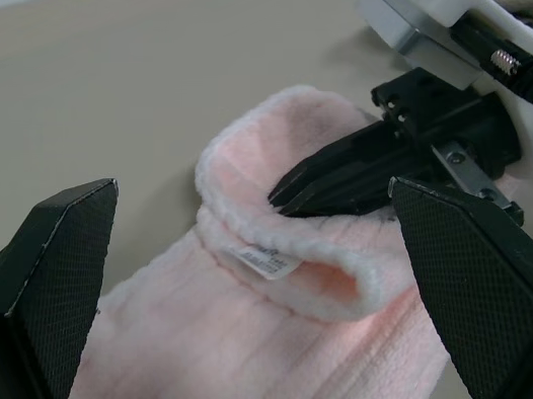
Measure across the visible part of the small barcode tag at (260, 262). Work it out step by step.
Real span ≈ 1.2 cm
Edges: (256, 273), (267, 248)
Span in pixels = √((267 - 256)² + (273 - 248)²) = 27 px
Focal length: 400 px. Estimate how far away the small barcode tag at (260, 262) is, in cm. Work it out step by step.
Depth = focal length · real span / span in pixels = 400 · 1.2 / 27 = 17.8 cm
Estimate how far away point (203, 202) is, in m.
0.20
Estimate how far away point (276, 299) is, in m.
0.16
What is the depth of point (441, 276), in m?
0.08
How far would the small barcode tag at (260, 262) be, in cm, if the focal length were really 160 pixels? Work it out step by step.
Depth = focal length · real span / span in pixels = 160 · 1.2 / 27 = 7.1 cm
